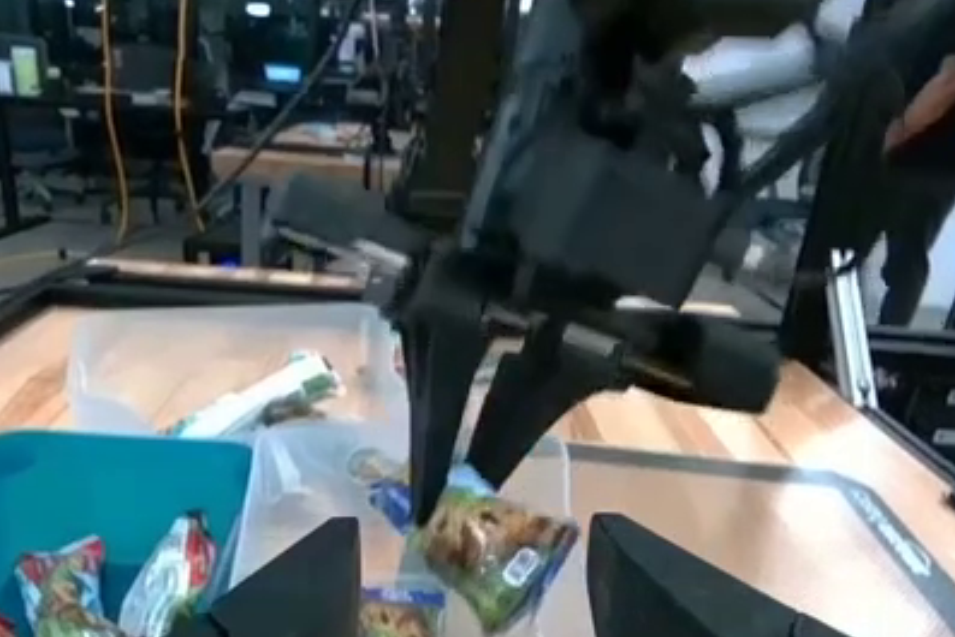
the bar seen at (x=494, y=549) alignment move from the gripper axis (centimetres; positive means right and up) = [1.6, -6.6]
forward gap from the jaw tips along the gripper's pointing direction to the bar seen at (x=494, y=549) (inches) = 4.7
